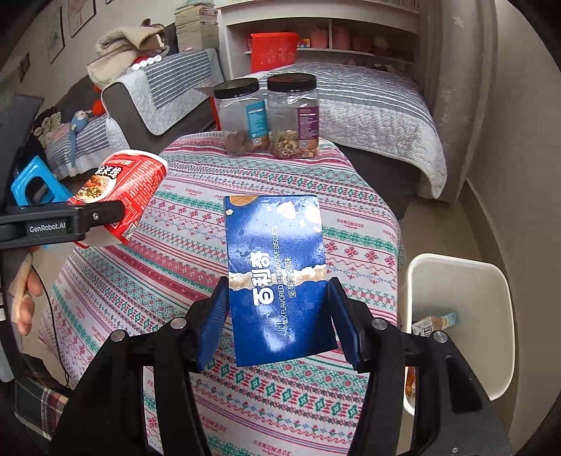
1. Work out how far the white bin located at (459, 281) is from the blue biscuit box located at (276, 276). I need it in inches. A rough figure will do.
Roughly 14 inches.
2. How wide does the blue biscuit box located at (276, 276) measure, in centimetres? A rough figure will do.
Roughly 5 centimetres.
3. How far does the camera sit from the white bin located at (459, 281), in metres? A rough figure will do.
Close to 0.26 metres.
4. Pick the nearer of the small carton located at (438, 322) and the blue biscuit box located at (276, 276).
The blue biscuit box is nearer.
